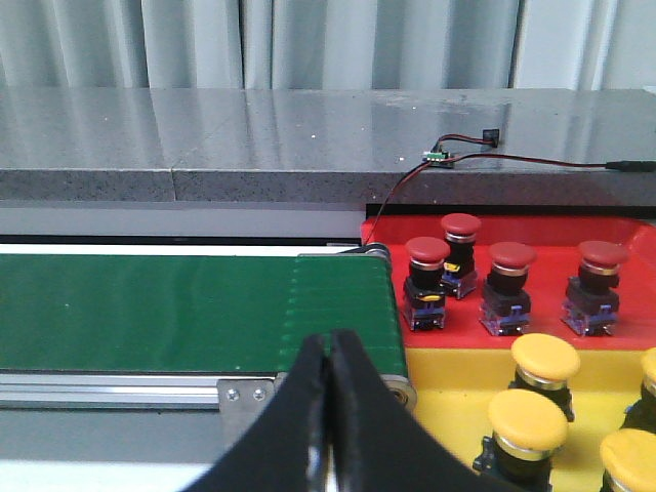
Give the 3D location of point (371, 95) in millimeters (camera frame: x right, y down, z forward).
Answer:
(95, -283, 1034)

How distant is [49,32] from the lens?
45.49 inches

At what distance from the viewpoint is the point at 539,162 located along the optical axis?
56.7 centimetres

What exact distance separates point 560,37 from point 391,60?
0.36 meters

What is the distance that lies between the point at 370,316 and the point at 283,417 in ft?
0.89

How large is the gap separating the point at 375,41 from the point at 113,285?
2.931 ft

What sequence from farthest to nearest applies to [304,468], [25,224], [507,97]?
1. [507,97]
2. [25,224]
3. [304,468]

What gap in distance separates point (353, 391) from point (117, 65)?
1.23 metres

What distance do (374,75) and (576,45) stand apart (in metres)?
0.43

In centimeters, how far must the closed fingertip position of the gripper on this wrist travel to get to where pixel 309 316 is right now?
23.2

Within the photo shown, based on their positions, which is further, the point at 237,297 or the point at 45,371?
the point at 237,297

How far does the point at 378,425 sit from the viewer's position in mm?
76

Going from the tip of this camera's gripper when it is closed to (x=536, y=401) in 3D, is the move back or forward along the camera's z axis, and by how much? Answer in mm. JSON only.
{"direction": "forward", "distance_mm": 145}

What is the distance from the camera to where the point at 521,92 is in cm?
106.6

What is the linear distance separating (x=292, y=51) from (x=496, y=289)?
856 millimetres

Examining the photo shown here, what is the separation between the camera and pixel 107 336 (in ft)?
1.07

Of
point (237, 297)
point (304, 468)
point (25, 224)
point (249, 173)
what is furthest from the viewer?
point (25, 224)

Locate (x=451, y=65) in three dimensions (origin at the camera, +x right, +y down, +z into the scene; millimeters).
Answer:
(287, -384, 1153)

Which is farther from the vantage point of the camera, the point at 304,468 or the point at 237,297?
the point at 237,297

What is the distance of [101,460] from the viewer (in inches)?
12.79

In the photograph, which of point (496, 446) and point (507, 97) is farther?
point (507, 97)

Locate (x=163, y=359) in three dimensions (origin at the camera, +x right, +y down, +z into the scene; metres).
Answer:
(-0.097, 0.075, 0.305)

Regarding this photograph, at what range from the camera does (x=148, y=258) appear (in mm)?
429

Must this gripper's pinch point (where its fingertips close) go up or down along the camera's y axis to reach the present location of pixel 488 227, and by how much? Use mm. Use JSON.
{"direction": "up", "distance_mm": 40}

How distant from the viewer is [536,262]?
21.87 inches

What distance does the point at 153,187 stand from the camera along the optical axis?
578 millimetres

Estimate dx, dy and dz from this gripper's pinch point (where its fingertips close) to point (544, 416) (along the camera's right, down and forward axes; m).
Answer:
(0.106, 0.058, 0.135)
